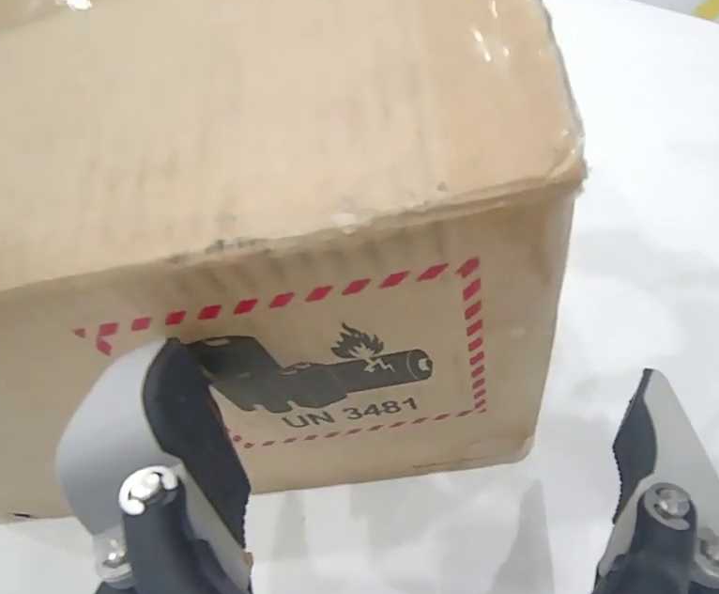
What's the depth of point (131, 229) in this frame, in centimeters? Tell me briefly. Answer: Somewhere near 10.2 centimetres.
Compare point (213, 284) with point (709, 391): which one is closer to the camera? Tell me briefly. Answer: It's point (213, 284).
What depth does the camera see point (559, 573) at, in centimeters? Tell me briefly. Answer: It's roughly 16.7 centimetres from the lens.
For this image, determine the depth of point (10, 280). In centimeters, please. Tell me briefly. Answer: Close to 10.4 centimetres.
I'm trying to figure out if point (205, 481) or point (138, 149) is closer to the camera. Which? Tell me briefly. Answer: It's point (205, 481).
Q: distance between point (559, 573) and point (131, 229), in centimeters? Tell me briefly. Answer: ~19.6 centimetres
what's the real distance point (213, 284) to point (10, 280)
In centimeters, please. Tell me briefly. Answer: Close to 4.5 centimetres.
